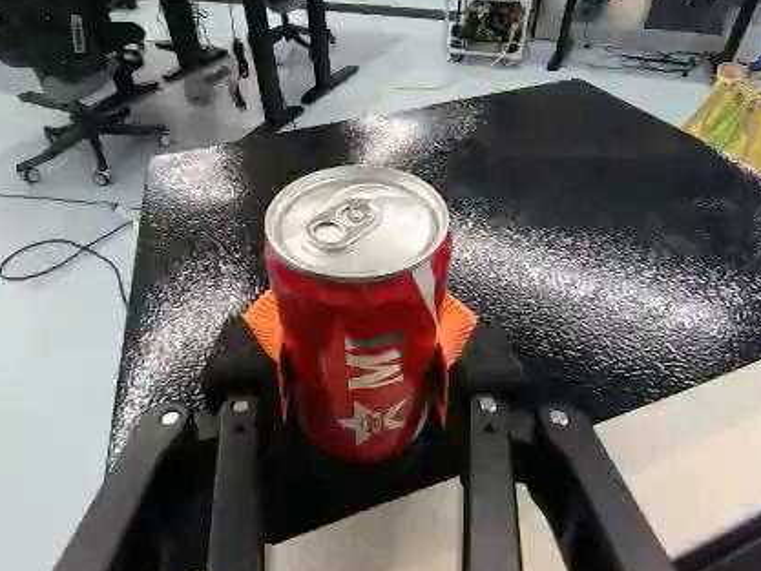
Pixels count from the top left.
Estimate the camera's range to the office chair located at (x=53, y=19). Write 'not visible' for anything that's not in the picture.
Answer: 1.502 m.
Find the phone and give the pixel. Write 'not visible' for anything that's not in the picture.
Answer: not visible
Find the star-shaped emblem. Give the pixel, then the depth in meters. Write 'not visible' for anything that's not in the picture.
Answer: (x=373, y=422), 0.154 m
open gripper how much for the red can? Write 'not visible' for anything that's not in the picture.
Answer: 0.047 m.
